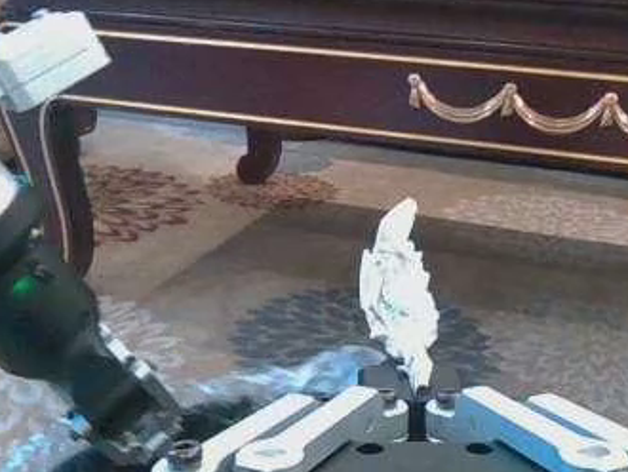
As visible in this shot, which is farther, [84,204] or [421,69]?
[84,204]

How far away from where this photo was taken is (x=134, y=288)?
3.984 ft

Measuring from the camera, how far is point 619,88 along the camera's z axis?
2.568 ft

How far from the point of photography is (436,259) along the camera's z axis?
1.358m

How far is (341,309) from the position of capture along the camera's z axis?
116.2 centimetres

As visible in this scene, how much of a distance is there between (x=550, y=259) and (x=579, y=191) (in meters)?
0.513

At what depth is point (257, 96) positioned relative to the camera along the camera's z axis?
0.943 meters

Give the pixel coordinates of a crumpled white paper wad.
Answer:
[398,290]

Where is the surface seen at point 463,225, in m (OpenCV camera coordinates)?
(0.313, -0.022, 1.540)

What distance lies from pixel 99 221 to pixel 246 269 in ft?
1.226

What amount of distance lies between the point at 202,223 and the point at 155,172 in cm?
38.9

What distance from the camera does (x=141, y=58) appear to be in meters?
0.982

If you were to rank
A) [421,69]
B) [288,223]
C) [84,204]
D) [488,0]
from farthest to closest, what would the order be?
1. [288,223]
2. [84,204]
3. [421,69]
4. [488,0]

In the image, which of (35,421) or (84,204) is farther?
(84,204)

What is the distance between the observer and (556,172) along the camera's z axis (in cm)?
195.1

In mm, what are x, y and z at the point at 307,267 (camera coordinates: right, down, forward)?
(-10, 54, 1318)

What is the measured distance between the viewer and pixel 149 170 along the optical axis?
185.3cm

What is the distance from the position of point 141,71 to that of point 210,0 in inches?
5.60
